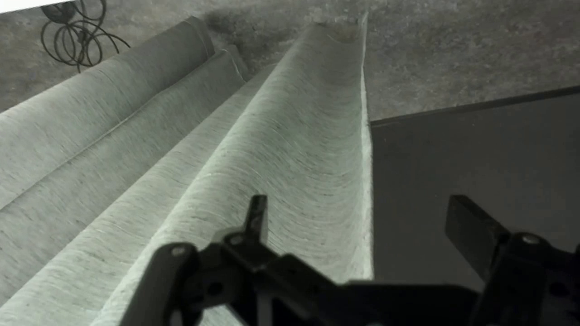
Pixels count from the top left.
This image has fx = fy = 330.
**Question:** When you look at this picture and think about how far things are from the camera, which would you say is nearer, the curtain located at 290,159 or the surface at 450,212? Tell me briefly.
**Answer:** Looks like the surface at 450,212.

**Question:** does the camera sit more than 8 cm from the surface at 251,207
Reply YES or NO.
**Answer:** YES

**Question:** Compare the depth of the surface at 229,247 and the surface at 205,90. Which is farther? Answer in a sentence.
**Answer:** The surface at 205,90 is more distant.

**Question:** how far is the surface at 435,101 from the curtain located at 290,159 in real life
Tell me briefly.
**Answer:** About 124.9 cm.

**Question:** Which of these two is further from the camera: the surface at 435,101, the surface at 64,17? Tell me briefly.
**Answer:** Farther: the surface at 64,17

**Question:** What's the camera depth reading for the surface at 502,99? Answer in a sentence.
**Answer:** It's 146.3 cm away.

